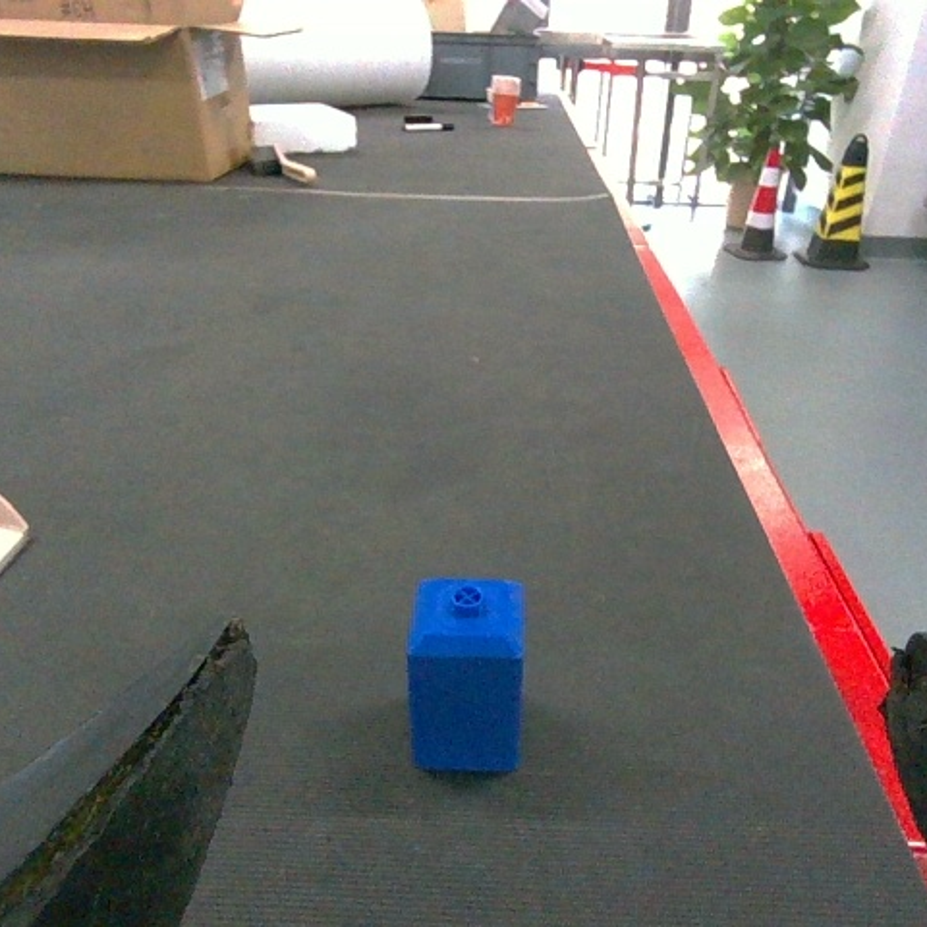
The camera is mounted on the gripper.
The blue crate @ [468, 628] lies roughly 20.8 centimeters from the fingertips.
